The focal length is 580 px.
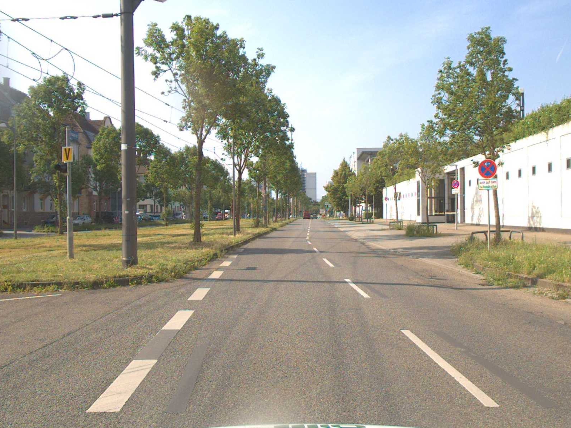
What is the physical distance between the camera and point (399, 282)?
1352 cm

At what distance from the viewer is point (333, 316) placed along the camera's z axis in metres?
8.92

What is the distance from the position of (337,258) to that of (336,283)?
7.64 m

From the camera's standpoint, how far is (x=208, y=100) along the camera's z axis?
22003mm

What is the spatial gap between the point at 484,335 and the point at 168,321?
4.44 metres

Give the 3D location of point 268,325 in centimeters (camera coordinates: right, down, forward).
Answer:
(-24, 150, 814)

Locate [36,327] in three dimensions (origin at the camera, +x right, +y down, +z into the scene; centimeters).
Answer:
(-336, 147, 780)

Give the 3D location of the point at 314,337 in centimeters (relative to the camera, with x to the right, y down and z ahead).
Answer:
(37, 151, 741)

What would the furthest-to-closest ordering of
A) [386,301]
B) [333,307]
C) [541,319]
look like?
[386,301], [333,307], [541,319]

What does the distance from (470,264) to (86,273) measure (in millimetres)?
10519

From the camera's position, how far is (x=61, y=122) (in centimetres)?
3522

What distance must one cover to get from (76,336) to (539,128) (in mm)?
33653

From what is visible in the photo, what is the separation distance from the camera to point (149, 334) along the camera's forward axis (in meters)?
7.61

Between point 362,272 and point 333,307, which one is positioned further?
point 362,272

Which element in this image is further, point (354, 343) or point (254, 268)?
point (254, 268)

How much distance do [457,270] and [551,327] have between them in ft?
27.8

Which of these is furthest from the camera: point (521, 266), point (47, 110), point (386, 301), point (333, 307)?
point (47, 110)

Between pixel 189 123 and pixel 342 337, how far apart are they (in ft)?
50.3

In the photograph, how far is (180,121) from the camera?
21.0 meters

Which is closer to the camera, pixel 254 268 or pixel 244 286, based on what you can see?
pixel 244 286

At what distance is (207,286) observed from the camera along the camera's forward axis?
12517 mm

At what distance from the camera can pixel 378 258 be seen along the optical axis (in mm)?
20704

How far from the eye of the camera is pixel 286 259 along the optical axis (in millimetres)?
20130
